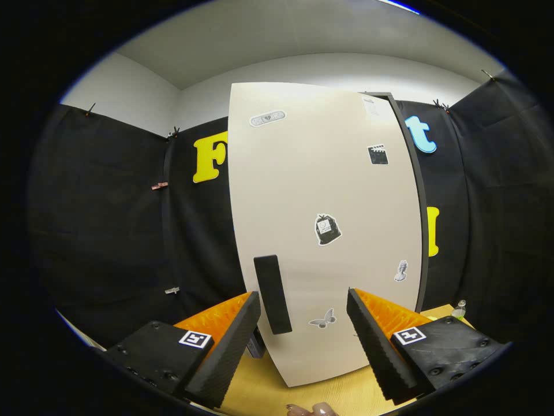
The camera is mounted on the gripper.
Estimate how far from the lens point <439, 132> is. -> 69.4 cm
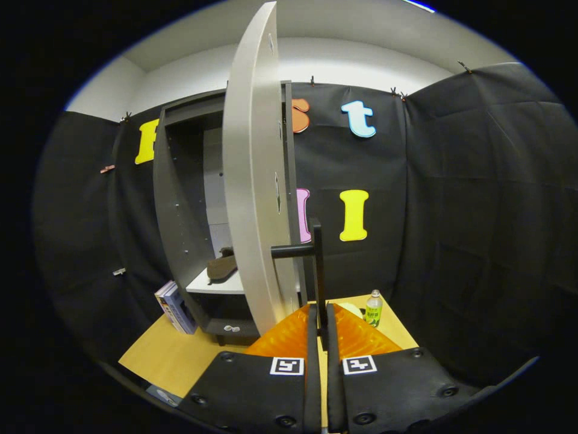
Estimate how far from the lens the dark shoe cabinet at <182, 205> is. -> 57.7 cm
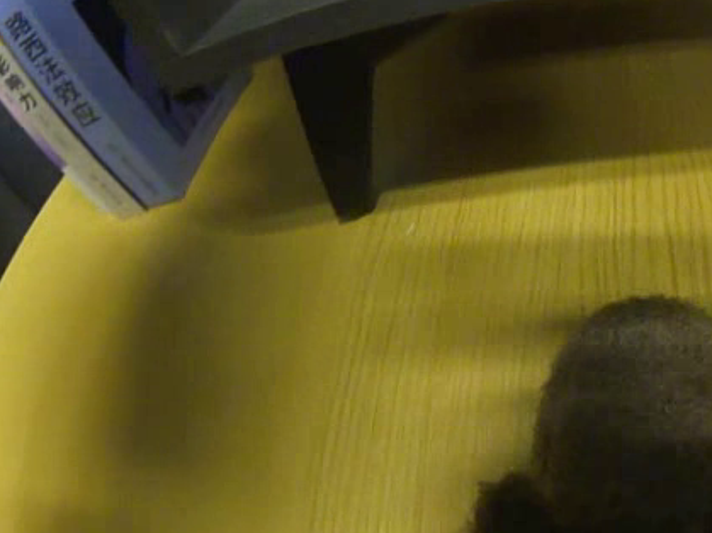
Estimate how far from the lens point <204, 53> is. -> 19.0 cm
